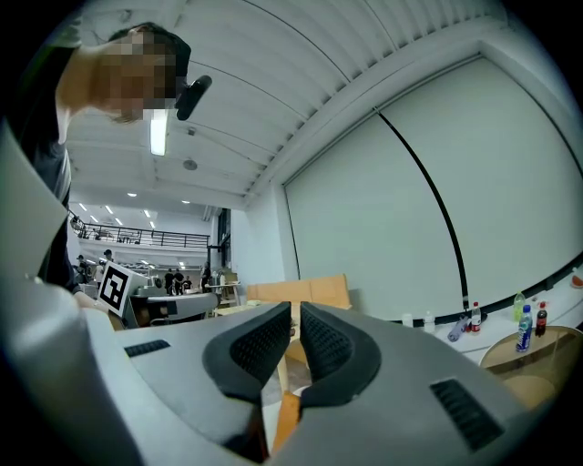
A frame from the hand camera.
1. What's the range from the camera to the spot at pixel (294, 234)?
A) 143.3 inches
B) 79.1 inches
B)
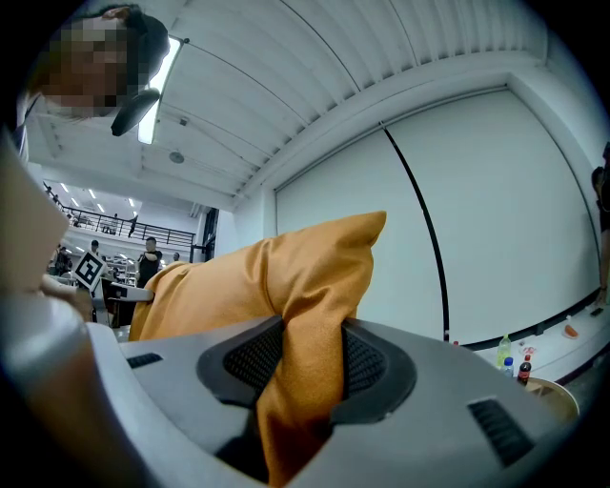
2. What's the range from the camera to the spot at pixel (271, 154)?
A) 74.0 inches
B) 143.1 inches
A)
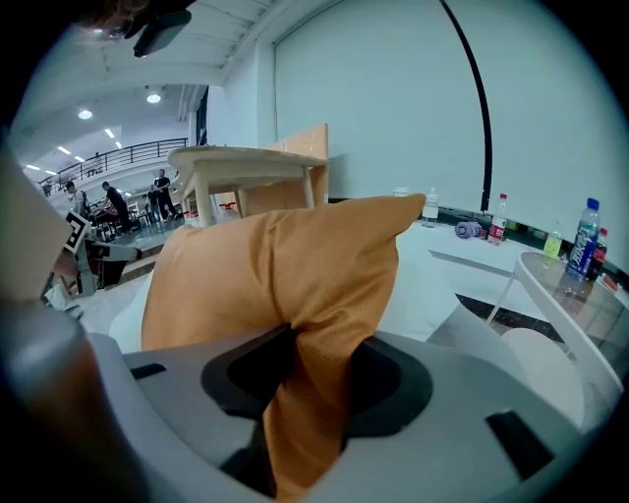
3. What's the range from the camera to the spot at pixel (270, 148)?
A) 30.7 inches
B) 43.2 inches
B)
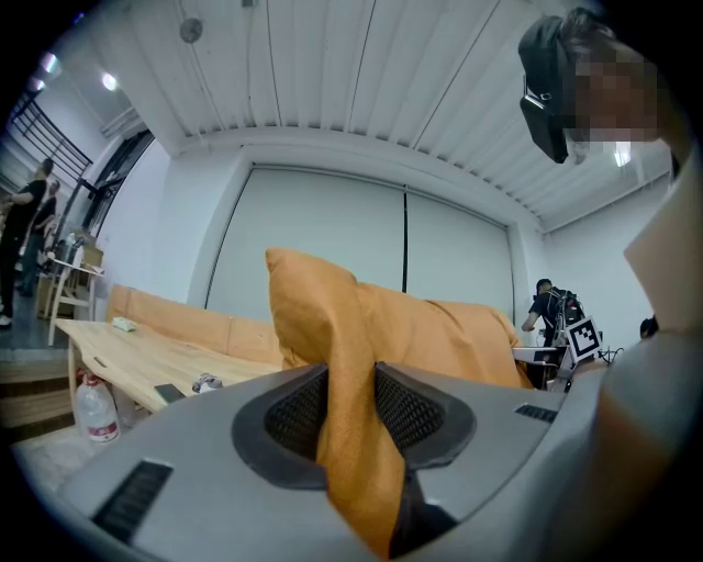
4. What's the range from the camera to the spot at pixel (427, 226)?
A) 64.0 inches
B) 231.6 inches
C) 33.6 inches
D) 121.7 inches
A)
